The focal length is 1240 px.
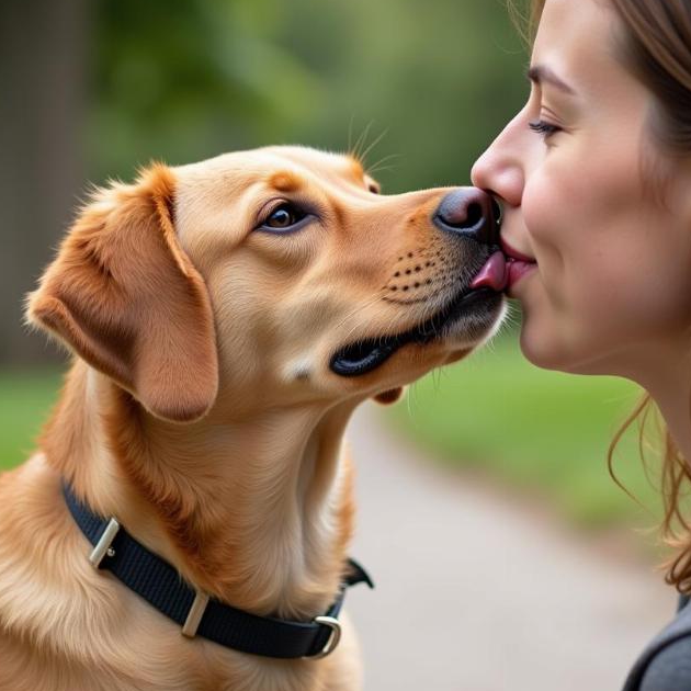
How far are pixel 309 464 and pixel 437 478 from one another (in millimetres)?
7215

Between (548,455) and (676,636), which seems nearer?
(676,636)

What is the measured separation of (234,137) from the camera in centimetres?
4277

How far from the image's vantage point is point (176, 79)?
20730 mm

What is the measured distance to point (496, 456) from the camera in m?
10.3

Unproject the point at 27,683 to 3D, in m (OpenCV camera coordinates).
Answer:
(-0.73, 0.78, 2.88)

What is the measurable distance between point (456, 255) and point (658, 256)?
80 centimetres

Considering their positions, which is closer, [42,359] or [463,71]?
[42,359]

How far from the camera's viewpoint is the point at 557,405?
12293mm

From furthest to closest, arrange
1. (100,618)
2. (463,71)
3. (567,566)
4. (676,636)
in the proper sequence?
(463,71) → (567,566) → (100,618) → (676,636)

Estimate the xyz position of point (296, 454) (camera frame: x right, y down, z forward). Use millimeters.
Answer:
(-126, 282, 3198)

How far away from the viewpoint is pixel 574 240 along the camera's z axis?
2396 mm

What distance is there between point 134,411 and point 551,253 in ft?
3.78

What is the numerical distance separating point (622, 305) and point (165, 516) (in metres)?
1.22

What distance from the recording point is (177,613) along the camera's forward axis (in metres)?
2.90

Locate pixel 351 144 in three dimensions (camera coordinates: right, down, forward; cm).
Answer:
(2, -68, 416)

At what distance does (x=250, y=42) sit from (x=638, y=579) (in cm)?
1637

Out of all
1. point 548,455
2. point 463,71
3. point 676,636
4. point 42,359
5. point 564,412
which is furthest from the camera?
point 463,71

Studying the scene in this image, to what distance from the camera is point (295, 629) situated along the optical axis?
9.85 ft

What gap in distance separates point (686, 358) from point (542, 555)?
16.8 ft

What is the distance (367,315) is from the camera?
10.3 feet

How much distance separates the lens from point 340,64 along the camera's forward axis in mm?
47289

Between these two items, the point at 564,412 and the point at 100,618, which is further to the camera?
the point at 564,412
